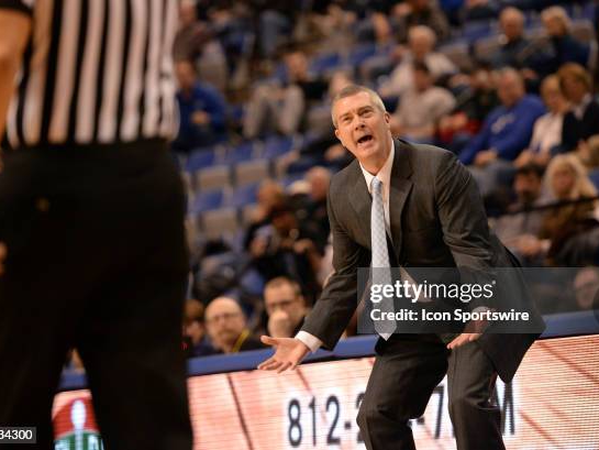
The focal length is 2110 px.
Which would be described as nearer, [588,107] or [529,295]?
[529,295]

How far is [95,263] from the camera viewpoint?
13.6 feet

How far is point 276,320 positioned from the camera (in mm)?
11948

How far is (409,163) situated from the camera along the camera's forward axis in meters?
8.27

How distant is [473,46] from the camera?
21673 mm

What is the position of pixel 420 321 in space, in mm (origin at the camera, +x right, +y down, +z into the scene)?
(469, 376, 8173)

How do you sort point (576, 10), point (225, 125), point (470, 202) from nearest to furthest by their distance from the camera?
point (470, 202), point (576, 10), point (225, 125)

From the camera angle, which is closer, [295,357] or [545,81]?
[295,357]

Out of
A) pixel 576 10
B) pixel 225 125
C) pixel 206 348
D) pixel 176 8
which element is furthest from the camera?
pixel 225 125

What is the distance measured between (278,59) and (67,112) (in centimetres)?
2401

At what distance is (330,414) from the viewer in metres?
9.32

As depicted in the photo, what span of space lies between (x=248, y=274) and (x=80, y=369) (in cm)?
428

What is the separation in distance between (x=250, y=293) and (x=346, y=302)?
26.0 ft

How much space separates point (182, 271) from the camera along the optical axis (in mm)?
4401

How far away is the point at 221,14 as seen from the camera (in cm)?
3046

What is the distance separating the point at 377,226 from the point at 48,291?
4.17 metres

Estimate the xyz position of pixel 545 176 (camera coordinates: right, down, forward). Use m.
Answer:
(1.71, -0.34, 14.60)

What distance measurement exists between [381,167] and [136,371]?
4205mm

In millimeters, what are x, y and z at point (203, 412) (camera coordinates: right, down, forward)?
(-446, 872, 9826)

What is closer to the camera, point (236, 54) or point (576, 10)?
point (576, 10)

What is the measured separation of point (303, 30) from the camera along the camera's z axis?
2818 centimetres

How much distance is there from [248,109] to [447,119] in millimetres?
6453

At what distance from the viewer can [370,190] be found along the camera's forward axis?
834 cm
